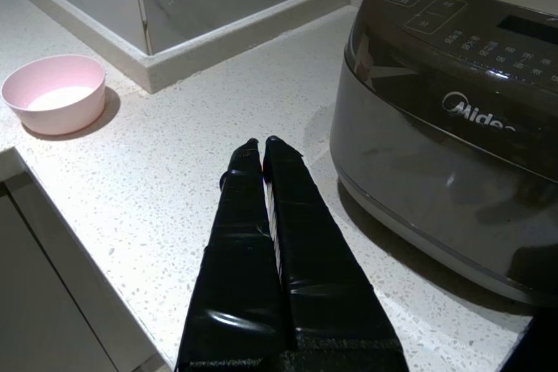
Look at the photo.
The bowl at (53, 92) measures 0.121 m across.
